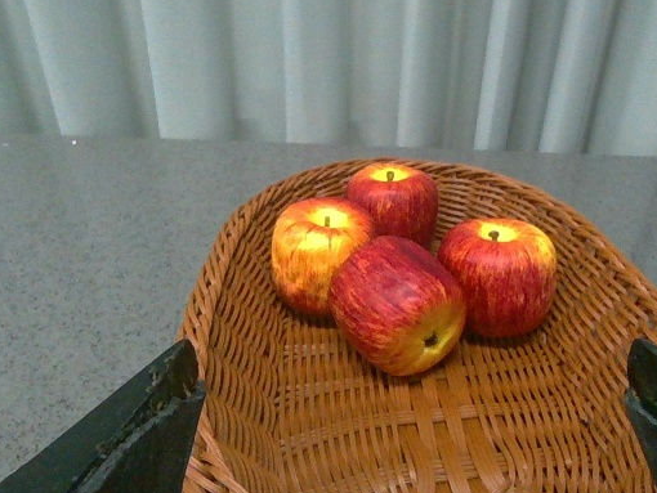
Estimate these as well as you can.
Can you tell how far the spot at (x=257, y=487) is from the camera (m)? 0.193 m
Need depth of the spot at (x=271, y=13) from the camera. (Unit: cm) 60.5 cm
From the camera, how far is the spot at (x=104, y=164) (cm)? 60.0 cm
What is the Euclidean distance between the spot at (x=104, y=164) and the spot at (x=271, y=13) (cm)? 26.1 cm
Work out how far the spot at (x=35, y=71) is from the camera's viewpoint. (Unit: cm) 68.2 cm
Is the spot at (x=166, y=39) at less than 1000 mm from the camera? yes
